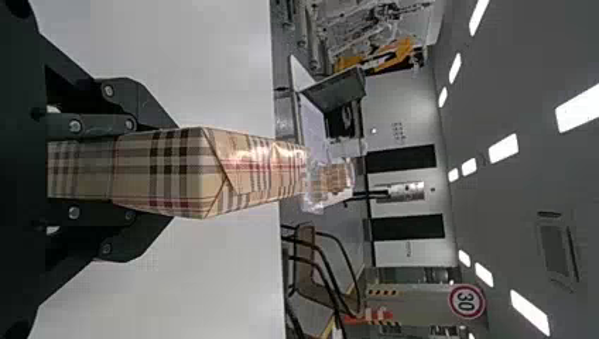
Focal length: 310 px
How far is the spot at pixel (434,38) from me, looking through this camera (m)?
7.972 metres.

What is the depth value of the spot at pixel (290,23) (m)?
Somewhere near 3.421 metres.

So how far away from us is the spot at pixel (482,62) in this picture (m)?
5.504 metres, roughly.

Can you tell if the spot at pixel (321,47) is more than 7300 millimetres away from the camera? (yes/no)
No

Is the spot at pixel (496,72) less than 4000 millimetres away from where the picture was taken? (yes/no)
No

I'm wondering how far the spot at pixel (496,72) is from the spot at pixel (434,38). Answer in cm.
That's roughly 361.4 centimetres.

